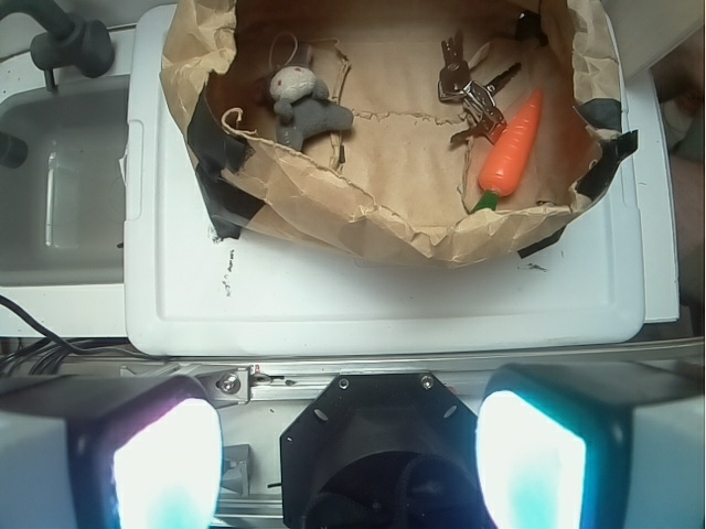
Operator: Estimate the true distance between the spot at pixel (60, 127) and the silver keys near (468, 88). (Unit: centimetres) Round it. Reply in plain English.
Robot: Straight-line distance, the spot at pixel (60, 127) to the silver keys near (468, 88): 38 centimetres.
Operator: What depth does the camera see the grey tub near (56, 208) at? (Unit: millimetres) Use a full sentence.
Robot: The grey tub near (56, 208) sits 344 millimetres from the camera.
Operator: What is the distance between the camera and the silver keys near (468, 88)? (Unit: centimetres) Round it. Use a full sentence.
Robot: The depth of the silver keys near (468, 88) is 28 centimetres.
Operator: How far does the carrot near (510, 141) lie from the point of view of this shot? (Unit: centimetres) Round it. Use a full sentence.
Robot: The carrot near (510, 141) lies at roughly 27 centimetres from the camera.
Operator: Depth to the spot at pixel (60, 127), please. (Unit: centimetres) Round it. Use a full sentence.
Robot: From where the picture was taken, the spot at pixel (60, 127) is about 34 centimetres away.
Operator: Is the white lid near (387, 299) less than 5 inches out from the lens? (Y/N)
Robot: N
